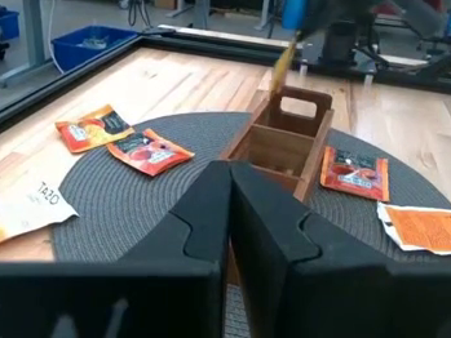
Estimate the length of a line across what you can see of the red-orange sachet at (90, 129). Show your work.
Actual size: about 7.3 cm
Opposite edges: (64, 139), (121, 119)
Size in the image = sqrt((121 - 64)^2 + (139 - 119)^2) = 60 px
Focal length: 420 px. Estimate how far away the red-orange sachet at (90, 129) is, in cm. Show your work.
Distance = focal length * actual size / size in the image = 420 * 7.3 / 60 = 51.1 cm
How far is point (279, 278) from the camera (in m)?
0.065
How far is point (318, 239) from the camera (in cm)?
6.5
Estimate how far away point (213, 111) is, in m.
0.562
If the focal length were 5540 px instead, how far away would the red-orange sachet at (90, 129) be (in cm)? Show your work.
Distance = focal length * actual size / size in the image = 5540 * 7.3 / 60 = 674.0 cm
